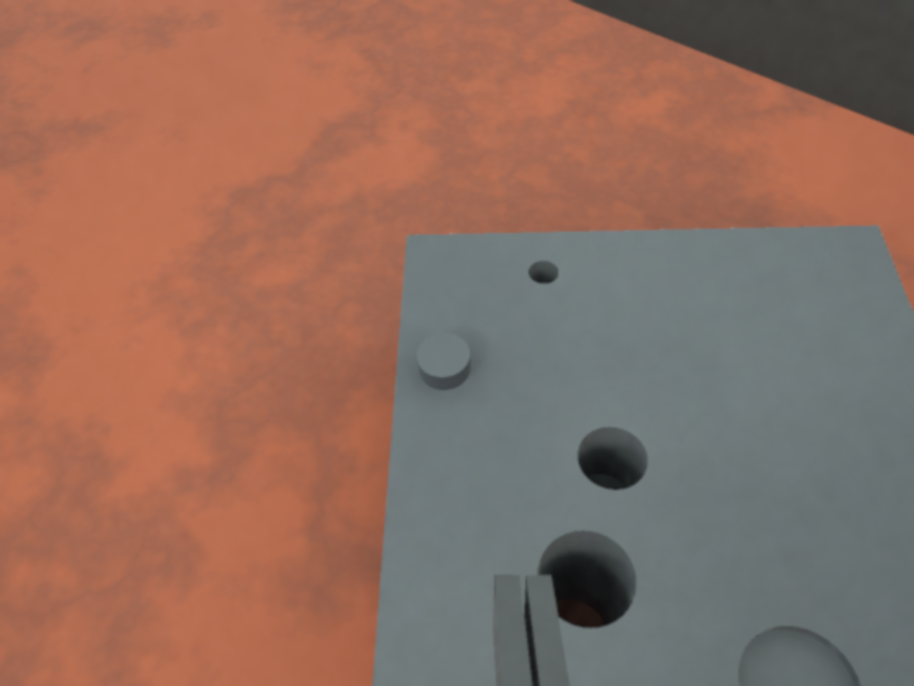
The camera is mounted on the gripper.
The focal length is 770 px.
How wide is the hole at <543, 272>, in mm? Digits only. 9
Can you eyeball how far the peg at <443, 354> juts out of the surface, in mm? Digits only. 7
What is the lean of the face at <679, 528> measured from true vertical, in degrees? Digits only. 90
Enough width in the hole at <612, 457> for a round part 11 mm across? yes
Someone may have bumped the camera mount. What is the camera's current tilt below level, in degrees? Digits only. 55
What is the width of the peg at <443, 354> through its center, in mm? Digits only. 15
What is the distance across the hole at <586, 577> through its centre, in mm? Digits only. 23
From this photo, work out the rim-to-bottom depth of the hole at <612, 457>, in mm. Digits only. 29
